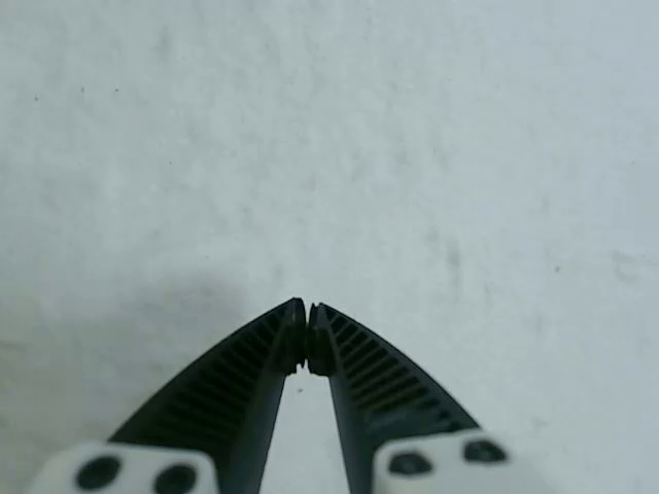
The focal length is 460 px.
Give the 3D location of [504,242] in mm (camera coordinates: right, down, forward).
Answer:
(71, -2, 205)

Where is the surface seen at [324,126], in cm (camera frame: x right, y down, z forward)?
(-0.7, -5.0, 18.9)

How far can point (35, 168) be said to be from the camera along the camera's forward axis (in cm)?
15.5

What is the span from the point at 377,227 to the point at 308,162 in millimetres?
38

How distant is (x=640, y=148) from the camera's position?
0.24 meters

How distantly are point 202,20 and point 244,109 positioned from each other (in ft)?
0.13

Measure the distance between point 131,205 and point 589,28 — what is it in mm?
241

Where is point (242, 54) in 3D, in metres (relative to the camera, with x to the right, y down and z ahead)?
(-0.040, -0.077, 0.184)

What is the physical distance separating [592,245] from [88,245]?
0.21 metres

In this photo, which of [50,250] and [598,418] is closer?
[50,250]

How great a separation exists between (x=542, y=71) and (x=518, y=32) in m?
0.02

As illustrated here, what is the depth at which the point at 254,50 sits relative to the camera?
0.611ft

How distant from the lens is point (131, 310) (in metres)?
0.15

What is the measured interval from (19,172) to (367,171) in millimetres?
123

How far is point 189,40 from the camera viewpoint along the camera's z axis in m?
0.18

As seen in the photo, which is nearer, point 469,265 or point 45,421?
point 45,421

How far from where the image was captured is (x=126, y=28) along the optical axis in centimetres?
17.4

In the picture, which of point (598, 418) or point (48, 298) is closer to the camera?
point (48, 298)

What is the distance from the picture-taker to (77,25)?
0.554ft

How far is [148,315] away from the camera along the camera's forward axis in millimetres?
155

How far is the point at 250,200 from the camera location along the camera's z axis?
0.17m
